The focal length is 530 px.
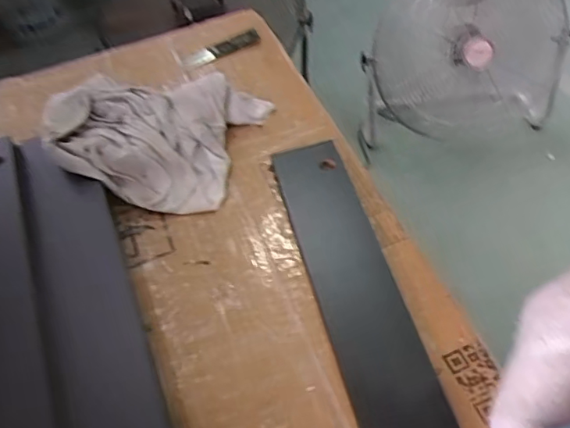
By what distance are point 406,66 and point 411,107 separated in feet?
0.487

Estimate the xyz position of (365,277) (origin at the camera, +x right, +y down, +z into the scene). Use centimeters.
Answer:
(11.4, 9.0, 74.6)

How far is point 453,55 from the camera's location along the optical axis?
1.365 meters

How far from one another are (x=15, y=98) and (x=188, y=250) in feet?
0.951

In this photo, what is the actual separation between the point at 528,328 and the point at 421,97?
133.6cm

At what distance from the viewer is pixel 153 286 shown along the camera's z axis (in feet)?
1.388

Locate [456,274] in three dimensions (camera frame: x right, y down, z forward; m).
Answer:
(0.485, 0.171, 1.497)

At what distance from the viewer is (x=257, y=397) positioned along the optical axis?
0.375 metres

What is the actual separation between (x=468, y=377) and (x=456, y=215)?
1.208m

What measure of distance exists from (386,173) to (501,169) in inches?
12.80

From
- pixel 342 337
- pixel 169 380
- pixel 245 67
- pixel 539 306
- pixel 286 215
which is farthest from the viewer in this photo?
pixel 342 337

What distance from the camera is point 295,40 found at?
1.453 meters

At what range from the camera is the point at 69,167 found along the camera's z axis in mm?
445

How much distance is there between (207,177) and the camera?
0.490 m

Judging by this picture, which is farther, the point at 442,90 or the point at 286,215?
the point at 442,90

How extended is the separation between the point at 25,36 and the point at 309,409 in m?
1.740

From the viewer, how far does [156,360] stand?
0.395 metres

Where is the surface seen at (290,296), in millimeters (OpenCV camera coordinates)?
(5, 65, 418)

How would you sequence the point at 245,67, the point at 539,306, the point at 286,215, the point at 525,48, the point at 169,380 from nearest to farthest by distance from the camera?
the point at 539,306 → the point at 169,380 → the point at 286,215 → the point at 245,67 → the point at 525,48

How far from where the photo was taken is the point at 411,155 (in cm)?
150.5

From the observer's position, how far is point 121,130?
46.0 cm

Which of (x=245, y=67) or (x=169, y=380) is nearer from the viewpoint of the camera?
(x=169, y=380)

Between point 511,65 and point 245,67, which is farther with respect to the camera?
point 511,65
